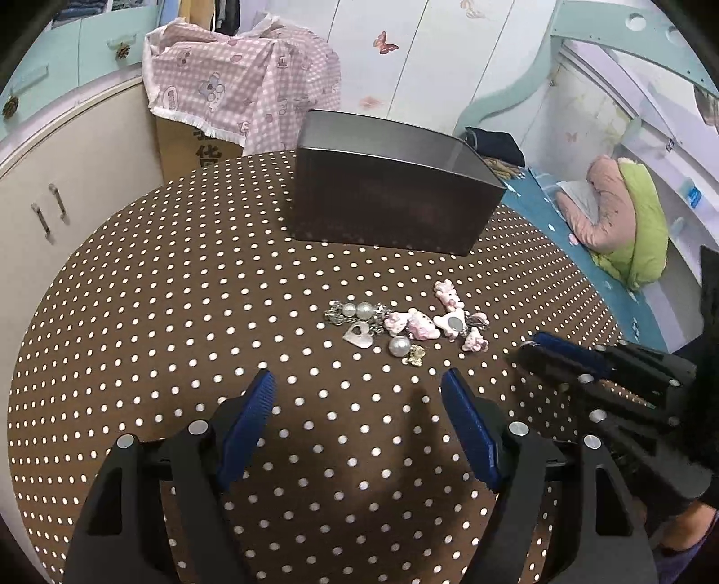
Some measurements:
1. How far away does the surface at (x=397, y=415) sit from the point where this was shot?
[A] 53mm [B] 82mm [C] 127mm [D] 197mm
C
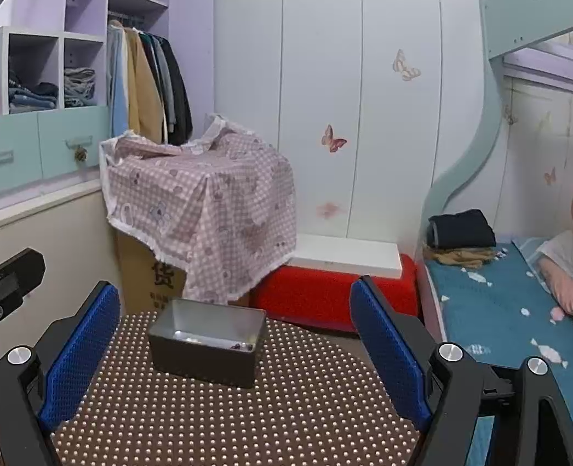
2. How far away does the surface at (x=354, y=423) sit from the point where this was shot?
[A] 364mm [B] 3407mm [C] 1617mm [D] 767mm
A
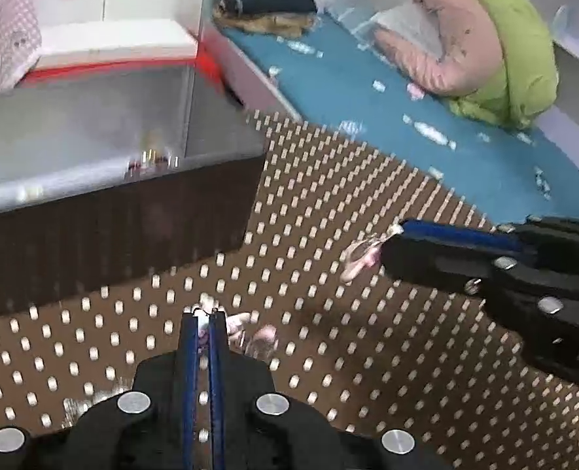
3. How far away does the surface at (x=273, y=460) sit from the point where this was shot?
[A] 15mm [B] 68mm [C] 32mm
B
